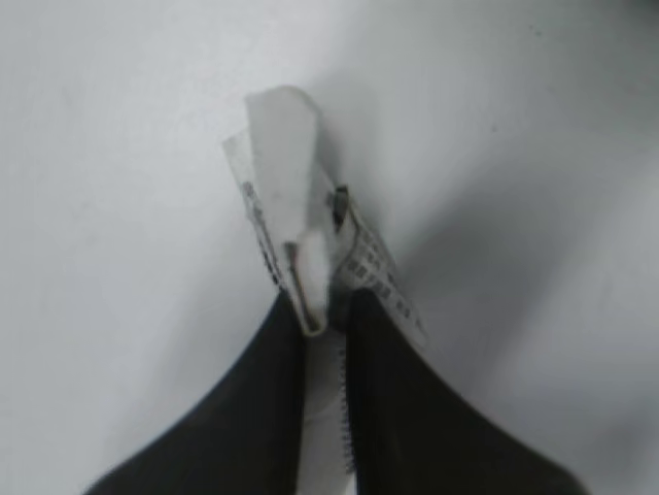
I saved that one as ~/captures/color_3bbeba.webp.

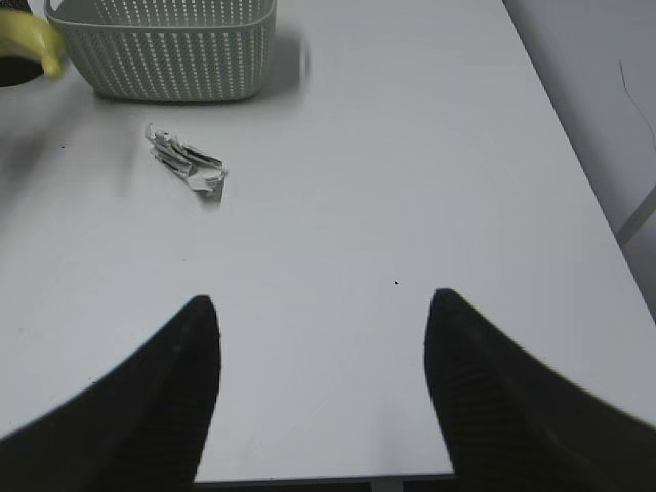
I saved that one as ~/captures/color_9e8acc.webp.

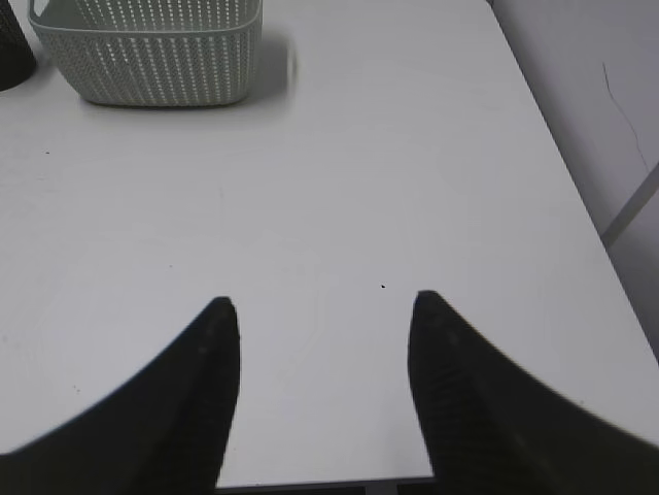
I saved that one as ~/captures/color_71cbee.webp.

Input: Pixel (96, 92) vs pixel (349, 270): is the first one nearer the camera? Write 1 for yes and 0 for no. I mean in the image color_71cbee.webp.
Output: 0
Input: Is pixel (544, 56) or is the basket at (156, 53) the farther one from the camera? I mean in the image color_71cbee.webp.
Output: Pixel (544, 56) is the farther one.
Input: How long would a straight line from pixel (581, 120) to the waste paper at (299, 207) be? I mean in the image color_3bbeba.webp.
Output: approx 0.064 metres
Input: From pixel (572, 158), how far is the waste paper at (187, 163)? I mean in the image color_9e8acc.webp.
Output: 0.348 metres
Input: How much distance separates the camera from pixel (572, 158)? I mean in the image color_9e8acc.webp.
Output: Somewhere near 0.466 metres.
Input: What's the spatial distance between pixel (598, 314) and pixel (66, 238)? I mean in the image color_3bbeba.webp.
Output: Roughly 0.125 metres.
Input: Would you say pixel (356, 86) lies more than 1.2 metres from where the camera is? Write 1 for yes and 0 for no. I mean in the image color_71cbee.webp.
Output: 0
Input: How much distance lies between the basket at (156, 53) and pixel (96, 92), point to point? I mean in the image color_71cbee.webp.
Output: Around 0.086 metres, point to point.
